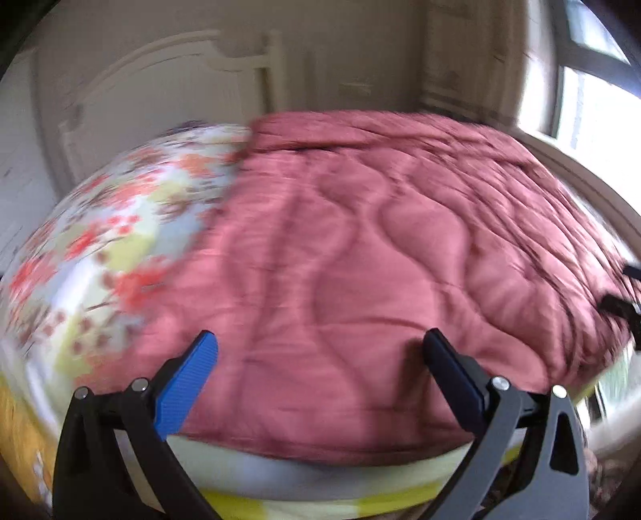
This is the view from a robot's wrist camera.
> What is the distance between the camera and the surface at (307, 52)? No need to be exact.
83 cm.
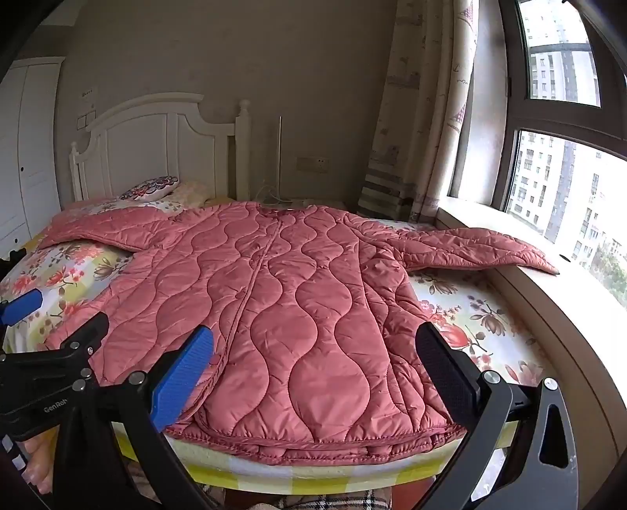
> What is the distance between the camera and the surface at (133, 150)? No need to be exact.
107 cm.
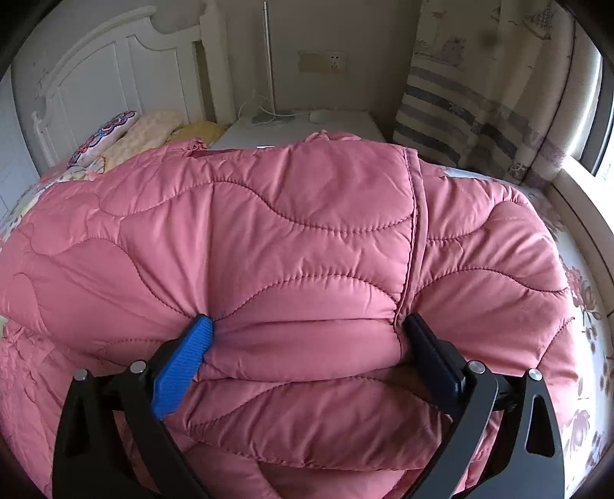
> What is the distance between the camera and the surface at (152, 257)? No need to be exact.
10 cm.
